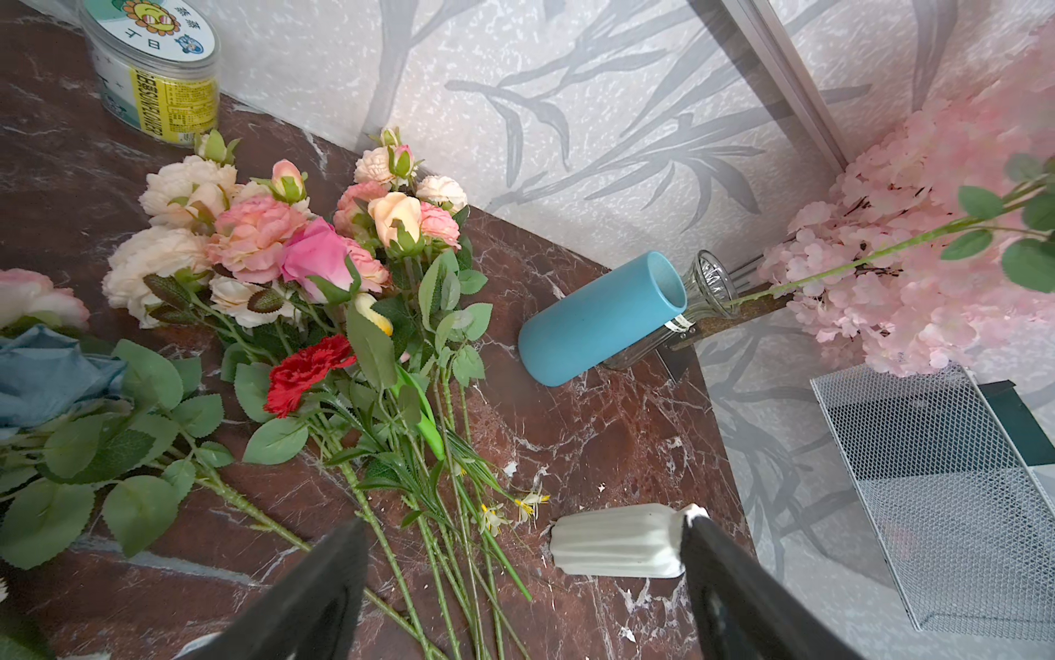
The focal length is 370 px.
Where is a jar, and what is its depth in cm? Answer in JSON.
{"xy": [151, 39], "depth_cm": 29.1}
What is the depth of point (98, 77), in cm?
31.1
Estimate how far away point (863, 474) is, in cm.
57.7
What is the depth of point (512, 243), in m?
0.612
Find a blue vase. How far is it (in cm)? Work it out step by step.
Pixel: (591, 324)
Endpoints: (524, 363), (678, 275)
Apparent size = √((678 − 524)² + (363 − 275)²) = 177 px
Real size ≈ 22.0 cm
Distance from the camera = focal length × real size ÷ apparent size = 370 × 22.0 ÷ 177 = 46.0 cm
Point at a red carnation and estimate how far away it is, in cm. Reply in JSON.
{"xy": [305, 367], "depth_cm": 26.9}
